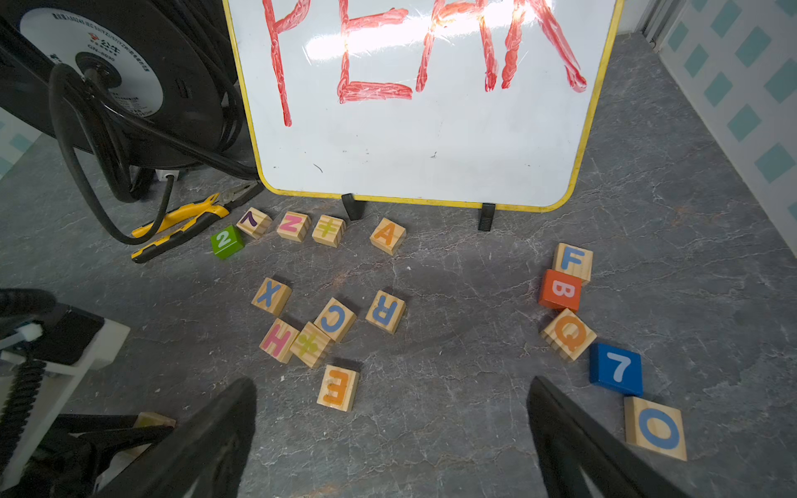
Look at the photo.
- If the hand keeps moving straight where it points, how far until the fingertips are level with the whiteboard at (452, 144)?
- Roughly 9.4 inches.
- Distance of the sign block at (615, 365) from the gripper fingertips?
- Roughly 8.8 inches.
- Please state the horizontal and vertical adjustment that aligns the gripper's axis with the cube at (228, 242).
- Left by 8.0 inches, down by 2.6 inches.
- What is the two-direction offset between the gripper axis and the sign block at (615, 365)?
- Right by 7.0 inches, down by 3.7 inches.
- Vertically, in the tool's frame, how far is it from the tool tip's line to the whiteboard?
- Up by 1.7 inches.
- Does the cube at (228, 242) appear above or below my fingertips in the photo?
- Above.
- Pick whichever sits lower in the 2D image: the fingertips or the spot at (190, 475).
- The spot at (190, 475).
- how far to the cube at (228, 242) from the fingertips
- Roughly 12.6 inches.
